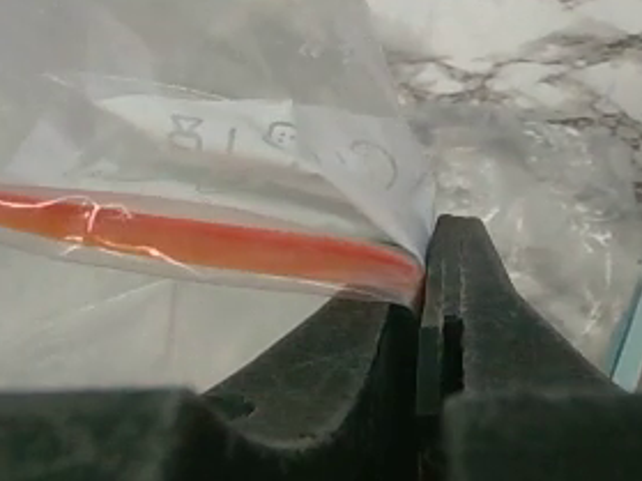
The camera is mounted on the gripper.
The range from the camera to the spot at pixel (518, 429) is 34mm.
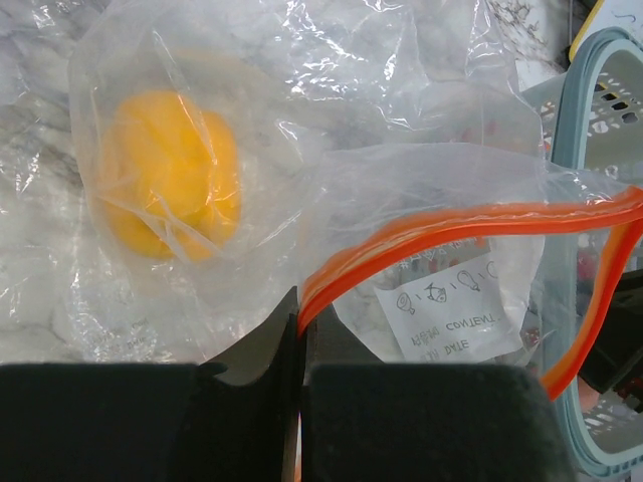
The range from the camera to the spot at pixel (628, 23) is 546mm.
